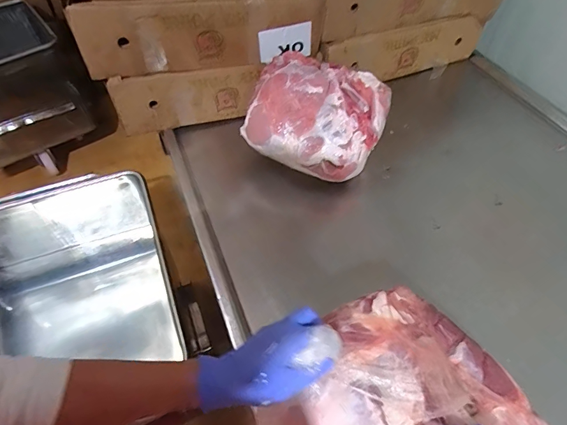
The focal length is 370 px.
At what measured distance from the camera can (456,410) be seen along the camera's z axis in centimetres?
45.6

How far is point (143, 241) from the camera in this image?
1.378 meters

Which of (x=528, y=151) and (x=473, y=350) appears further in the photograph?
(x=528, y=151)

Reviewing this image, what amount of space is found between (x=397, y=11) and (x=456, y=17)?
0.215m

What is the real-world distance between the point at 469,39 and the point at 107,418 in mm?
1372

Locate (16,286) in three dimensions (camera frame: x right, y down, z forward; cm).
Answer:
(-92.5, 25.7, 129.2)

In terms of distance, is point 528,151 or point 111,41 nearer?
point 111,41

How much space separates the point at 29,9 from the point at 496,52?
234.0 cm

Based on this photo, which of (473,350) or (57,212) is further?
(57,212)

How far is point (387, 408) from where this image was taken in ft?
1.491

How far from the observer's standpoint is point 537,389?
70.1 cm

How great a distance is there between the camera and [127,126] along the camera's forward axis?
38.50 inches

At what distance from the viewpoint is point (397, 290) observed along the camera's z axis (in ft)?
1.954

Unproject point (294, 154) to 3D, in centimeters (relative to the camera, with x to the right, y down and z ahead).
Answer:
(2.6, -13.6, 87.9)

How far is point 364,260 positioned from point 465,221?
0.267 meters

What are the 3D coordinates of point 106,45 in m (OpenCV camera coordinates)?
(-0.392, -0.371, 0.829)

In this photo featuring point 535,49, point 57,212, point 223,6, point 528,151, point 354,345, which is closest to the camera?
point 354,345

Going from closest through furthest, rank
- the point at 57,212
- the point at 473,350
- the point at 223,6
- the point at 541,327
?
the point at 473,350, the point at 541,327, the point at 223,6, the point at 57,212

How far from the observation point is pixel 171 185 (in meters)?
1.985

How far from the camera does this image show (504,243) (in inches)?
34.32

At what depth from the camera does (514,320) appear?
2.596 feet

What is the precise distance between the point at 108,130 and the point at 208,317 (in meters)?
1.337

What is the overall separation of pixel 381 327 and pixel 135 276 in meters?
1.161
